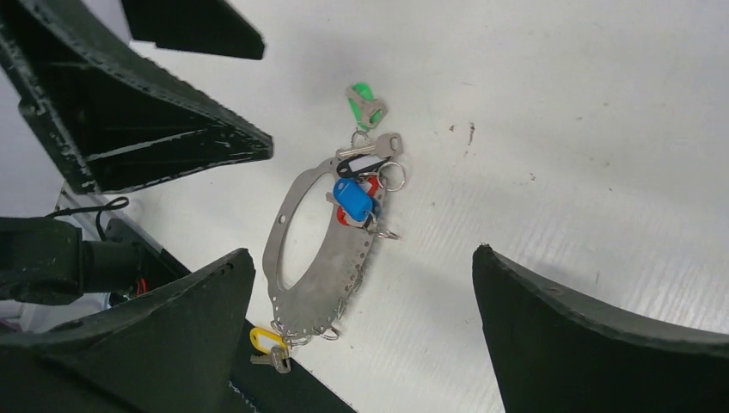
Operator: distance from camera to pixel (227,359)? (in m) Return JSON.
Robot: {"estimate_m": 0.121}
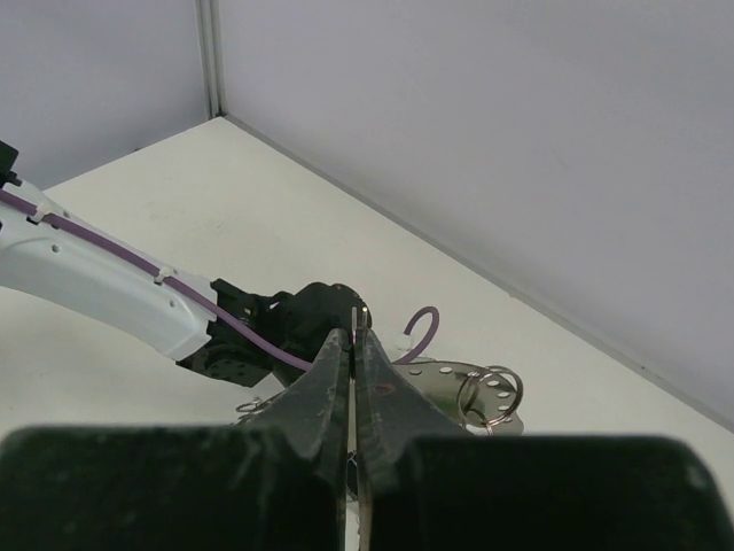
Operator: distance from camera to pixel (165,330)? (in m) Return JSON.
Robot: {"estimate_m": 0.368}
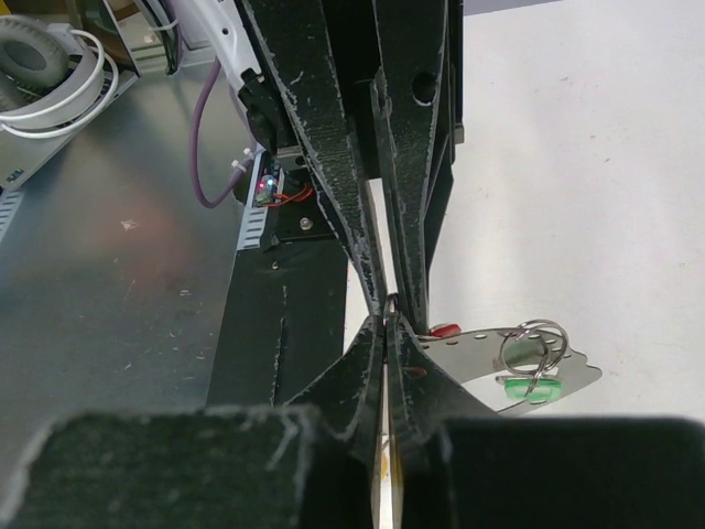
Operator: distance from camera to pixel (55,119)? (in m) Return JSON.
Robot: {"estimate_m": 0.668}
